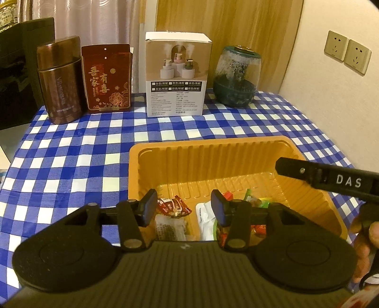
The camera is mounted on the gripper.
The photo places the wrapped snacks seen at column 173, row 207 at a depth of 220 millimetres.
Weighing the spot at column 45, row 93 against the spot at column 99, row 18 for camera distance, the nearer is the spot at column 45, row 93.
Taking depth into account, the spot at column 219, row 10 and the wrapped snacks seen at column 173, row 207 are 502 millimetres apart.
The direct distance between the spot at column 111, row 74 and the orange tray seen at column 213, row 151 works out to 272 millimetres.
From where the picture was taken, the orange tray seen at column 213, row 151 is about 261 millimetres away.
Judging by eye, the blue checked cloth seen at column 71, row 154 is 285 millimetres from the camera.
